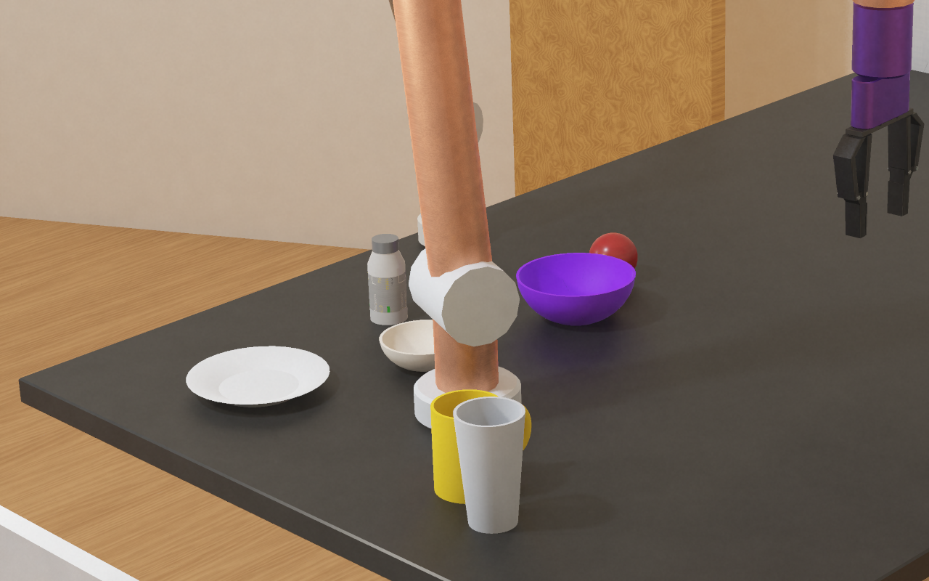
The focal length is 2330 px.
Which is the closer of the two, the cup at column 490, row 460 or the bottle at column 387, row 281? The cup.
camera to the bowl at column 575, row 287 distance pls
Give it in m. ~2.65m.
please estimate depth for the plate at column 258, row 375
Give it in m. ~2.48m.
Which one is closer up, the spot at column 864, row 181 or the spot at column 610, row 164? The spot at column 864, row 181.
From the camera, how far is the spot at column 865, row 569 (m)? ~2.05m.
What's the depth to the spot at column 475, row 464 (m)? ~2.11m.
